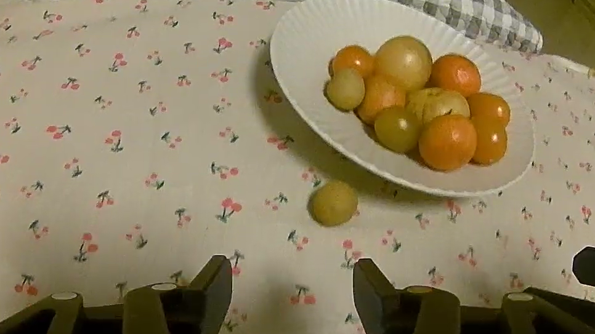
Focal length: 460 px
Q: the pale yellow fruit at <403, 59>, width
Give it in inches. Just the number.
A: 1.7
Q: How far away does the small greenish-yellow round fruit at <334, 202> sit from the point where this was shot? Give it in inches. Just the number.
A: 10.6
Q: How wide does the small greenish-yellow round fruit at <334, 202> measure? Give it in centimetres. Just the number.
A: 2.8
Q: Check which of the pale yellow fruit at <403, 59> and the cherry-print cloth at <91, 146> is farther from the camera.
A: pale yellow fruit
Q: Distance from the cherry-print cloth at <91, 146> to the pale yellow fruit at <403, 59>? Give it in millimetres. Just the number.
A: 227
